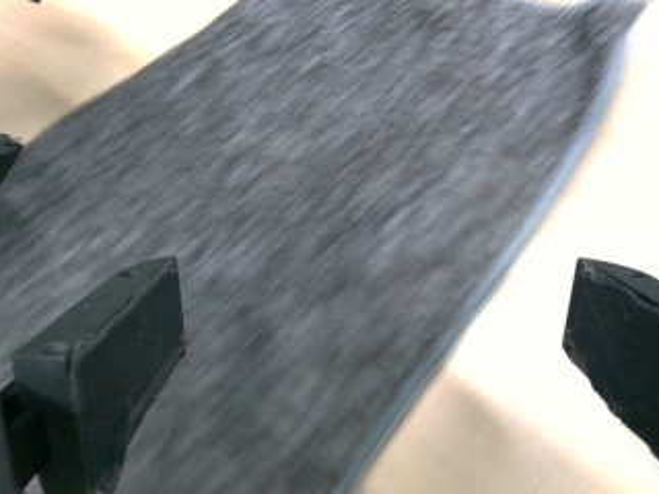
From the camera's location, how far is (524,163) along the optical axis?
0.515 feet

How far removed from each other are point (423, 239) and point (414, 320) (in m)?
0.027

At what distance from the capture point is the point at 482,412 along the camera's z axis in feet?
0.385

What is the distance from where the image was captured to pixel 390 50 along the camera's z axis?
0.189 meters

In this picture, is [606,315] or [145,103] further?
[145,103]

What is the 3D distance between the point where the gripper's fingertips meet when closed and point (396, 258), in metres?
0.031

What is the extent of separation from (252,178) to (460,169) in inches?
2.89

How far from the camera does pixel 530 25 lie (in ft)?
0.637

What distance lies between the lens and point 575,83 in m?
0.175

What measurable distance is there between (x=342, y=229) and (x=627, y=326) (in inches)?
3.47

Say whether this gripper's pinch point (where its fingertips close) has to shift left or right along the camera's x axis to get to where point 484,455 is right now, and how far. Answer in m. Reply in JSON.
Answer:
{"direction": "right", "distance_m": 0.029}

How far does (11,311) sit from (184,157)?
7.4 cm

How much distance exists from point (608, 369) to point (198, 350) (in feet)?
0.328

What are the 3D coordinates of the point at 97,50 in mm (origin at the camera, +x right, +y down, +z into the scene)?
(-102, -87, 198)

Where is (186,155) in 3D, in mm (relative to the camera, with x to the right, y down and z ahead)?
(-53, -34, 166)

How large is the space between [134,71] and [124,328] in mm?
157

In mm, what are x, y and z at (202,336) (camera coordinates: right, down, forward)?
(-37, 26, 131)

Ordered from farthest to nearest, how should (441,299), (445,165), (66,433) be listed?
1. (445,165)
2. (441,299)
3. (66,433)

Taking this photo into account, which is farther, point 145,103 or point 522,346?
point 145,103

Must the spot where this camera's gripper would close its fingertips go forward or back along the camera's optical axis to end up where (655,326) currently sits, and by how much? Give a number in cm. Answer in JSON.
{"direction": "back", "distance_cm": 4.4}

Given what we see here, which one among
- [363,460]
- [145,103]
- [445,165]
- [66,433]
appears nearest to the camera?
[66,433]

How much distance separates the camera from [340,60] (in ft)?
0.615

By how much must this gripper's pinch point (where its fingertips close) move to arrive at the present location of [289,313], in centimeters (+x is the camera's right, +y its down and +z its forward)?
(-2.2, 1.4, 2.2)

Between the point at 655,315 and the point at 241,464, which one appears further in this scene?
the point at 241,464

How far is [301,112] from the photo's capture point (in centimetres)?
17.4

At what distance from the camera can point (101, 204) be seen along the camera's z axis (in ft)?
0.511

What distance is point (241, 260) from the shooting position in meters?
0.143
